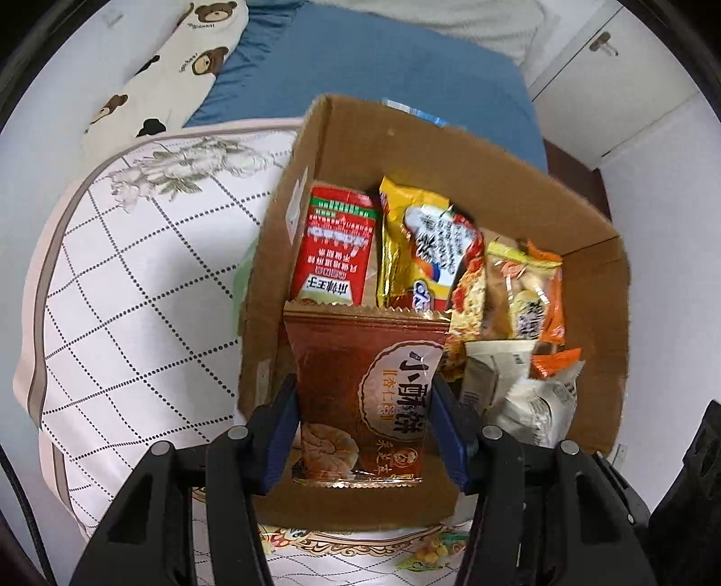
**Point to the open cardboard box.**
(450, 149)

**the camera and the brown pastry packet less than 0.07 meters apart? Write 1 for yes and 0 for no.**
0

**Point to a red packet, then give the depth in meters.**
(333, 243), 0.22 meters

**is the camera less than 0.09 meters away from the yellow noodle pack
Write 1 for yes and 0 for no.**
0

